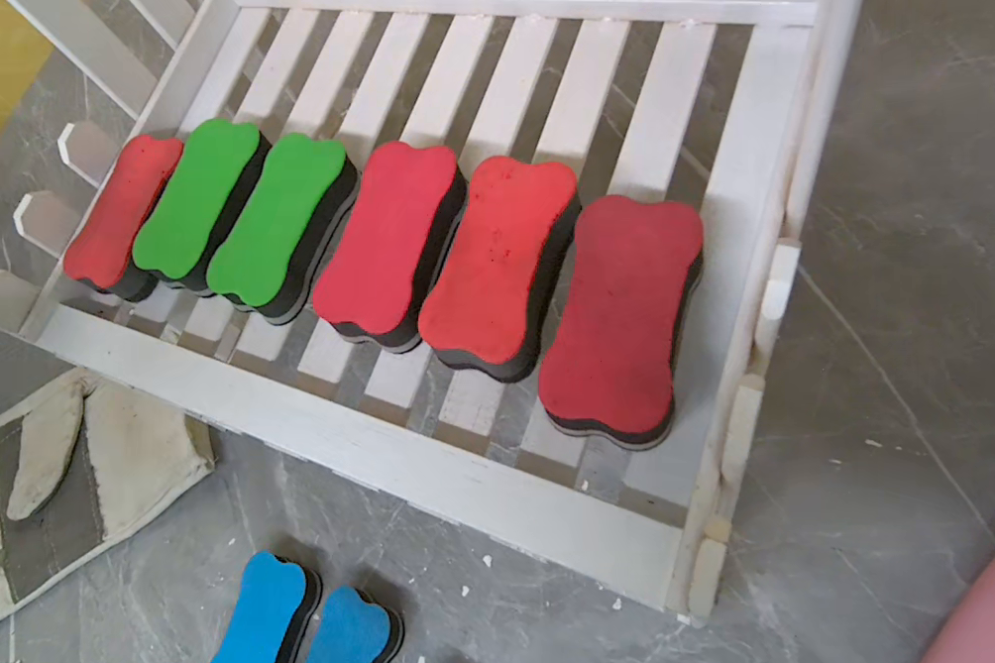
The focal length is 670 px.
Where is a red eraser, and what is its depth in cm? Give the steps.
Position in the image: (636, 244)
Opposite edges: (598, 431), (642, 204)
Size in the image = √((642 - 598)² + (431 - 204)²) = 231 px
Real size ≈ 7.0 cm
Depth = focal length · real size / size in the image = 670 · 7.0 / 231 = 20.3 cm
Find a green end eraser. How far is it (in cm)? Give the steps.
Position in the image: (220, 165)
Opposite edges: (165, 279), (234, 124)
Size in the image = √((234 - 165)² + (279 - 124)²) = 170 px
Real size ≈ 7.1 cm
Depth = focal length · real size / size in the image = 670 · 7.1 / 170 = 28.0 cm
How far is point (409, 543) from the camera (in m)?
0.357
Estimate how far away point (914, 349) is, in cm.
30.8
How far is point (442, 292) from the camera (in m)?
0.223
